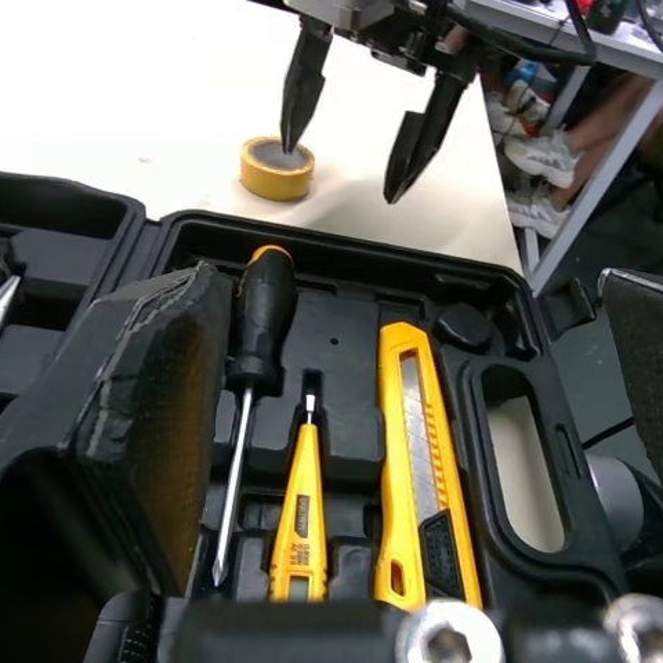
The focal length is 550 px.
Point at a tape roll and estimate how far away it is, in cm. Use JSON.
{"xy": [272, 173], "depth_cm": 33.5}
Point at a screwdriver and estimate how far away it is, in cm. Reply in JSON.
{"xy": [265, 296], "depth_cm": 24.2}
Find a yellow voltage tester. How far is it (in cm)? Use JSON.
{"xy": [426, 558], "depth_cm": 18.5}
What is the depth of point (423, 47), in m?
0.26
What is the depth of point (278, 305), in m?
0.24
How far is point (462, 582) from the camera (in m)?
0.18
